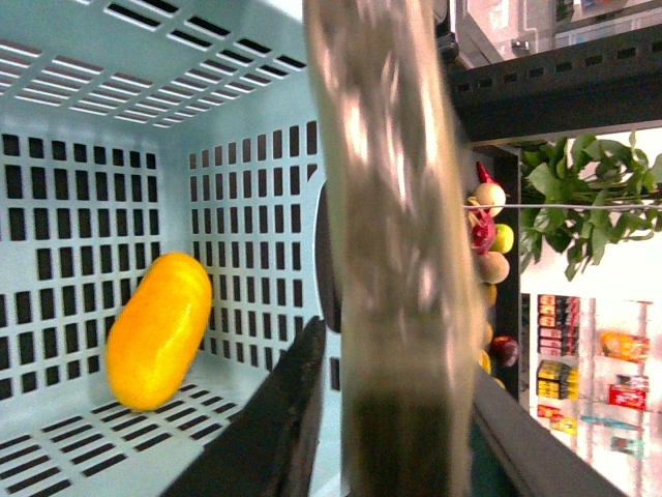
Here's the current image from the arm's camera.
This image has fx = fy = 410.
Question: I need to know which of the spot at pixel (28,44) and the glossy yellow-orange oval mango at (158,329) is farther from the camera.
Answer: The glossy yellow-orange oval mango at (158,329).

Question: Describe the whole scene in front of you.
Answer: A pale, slotted plastic basket fills the left side and holds a single yellow-orange fruit that looks like a mango. Your gripper is close to the camera and blurry, with dark fingers at the bottom. On the right are colourful round fruits, green leaves and some brightly coloured items on a light surface.

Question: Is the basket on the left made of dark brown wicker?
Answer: No, it is pale plastic with slotted sides.

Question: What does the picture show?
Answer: A yellow-orange mango sits in a pale plastic basket with slotted sides, with your blurry gripper in front and more produce on the right.

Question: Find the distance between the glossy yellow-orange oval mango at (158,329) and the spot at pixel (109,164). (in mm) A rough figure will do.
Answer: Approximately 132 mm.

